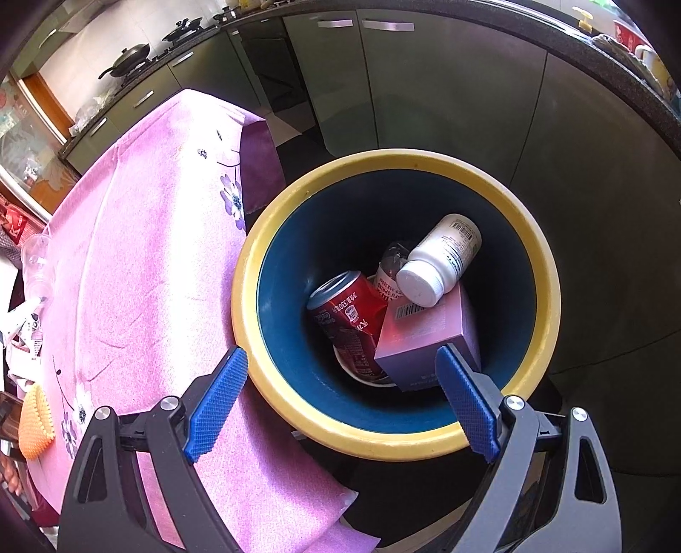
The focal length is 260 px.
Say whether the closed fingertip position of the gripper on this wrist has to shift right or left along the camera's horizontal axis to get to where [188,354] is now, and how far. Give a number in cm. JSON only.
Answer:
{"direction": "left", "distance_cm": 8.3}

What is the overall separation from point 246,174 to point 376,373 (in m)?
0.432

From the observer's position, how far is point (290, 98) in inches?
38.92

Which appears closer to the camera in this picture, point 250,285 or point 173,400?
point 173,400

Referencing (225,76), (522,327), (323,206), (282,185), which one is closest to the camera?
(522,327)

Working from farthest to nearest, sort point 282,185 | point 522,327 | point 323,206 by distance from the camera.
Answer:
1. point 282,185
2. point 323,206
3. point 522,327

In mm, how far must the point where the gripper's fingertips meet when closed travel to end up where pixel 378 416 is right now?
86

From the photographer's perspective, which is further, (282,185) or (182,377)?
(282,185)

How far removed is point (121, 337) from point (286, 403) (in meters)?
0.121

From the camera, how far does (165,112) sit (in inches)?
10.17

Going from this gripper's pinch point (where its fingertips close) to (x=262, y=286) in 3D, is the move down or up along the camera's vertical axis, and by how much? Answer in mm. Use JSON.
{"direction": "up", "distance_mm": 32}

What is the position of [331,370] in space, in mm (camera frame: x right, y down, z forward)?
(-7, 91, 256)

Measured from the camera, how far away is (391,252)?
262mm

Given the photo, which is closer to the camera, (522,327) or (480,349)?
(522,327)

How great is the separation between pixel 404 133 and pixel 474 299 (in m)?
0.491

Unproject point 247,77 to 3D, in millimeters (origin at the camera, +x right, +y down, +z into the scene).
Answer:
(-571, -1284, 1214)

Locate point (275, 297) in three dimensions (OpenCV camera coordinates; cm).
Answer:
(-5.2, 1.4, 21.2)

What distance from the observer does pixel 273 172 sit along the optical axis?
51.1cm

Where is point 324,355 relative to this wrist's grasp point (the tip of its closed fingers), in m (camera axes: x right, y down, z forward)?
(-0.016, 0.041, 0.136)

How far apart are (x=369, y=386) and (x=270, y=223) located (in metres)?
0.191

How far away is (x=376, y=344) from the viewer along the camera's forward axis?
23.9 cm

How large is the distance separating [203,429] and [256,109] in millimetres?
1899

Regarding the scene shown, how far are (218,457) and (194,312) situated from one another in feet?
0.279

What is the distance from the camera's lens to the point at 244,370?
4.07 inches

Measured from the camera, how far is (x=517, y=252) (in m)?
0.168

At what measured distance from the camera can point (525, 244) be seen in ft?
0.517

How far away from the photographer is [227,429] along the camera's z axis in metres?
0.122
